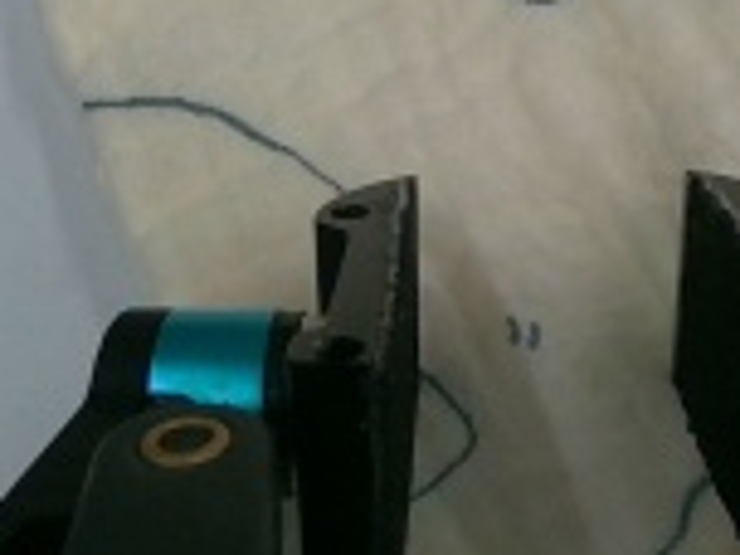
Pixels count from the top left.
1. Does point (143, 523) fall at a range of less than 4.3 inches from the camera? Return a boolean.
True
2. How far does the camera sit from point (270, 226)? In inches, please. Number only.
5.0
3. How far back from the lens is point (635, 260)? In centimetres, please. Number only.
11.5
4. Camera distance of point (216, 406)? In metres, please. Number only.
0.074
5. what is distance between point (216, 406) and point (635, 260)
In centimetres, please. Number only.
5.8
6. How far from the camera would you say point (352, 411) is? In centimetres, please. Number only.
7.4
